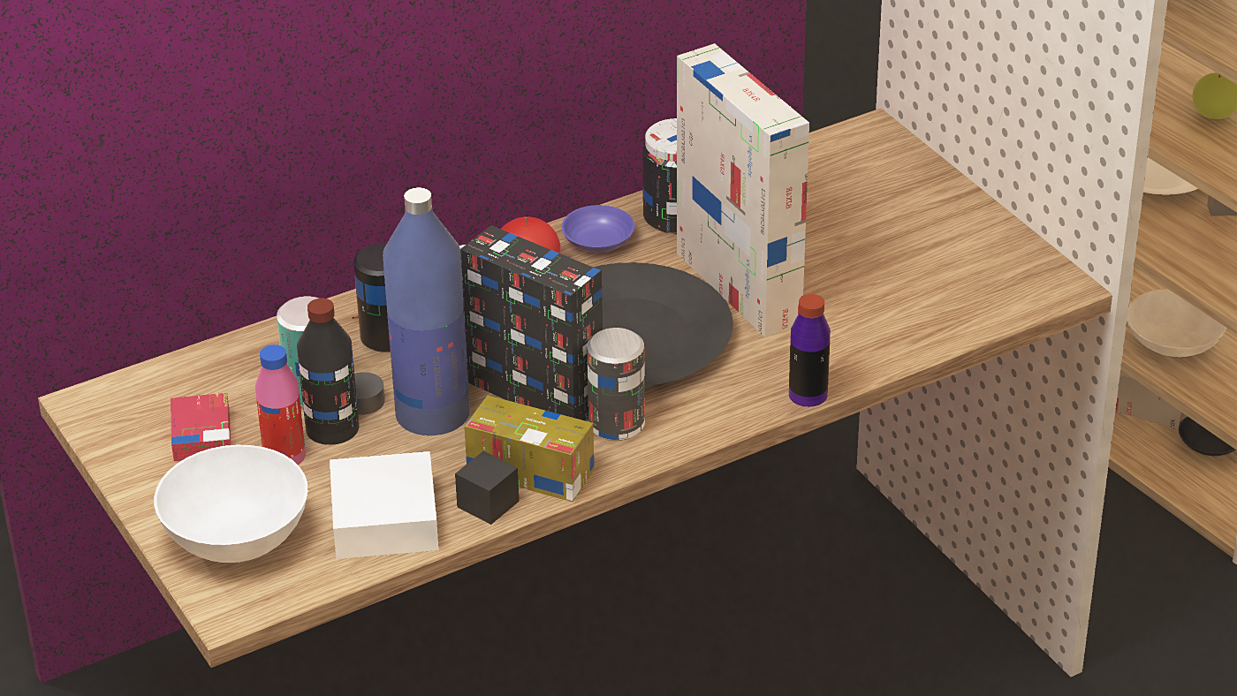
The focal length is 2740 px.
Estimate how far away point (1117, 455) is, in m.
4.156
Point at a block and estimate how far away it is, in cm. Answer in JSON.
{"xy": [487, 487], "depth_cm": 305.4}
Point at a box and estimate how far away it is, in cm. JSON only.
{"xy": [741, 187], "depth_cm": 327.3}
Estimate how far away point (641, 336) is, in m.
3.347
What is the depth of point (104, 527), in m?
3.727
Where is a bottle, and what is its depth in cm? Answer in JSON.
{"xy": [327, 377], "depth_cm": 313.5}
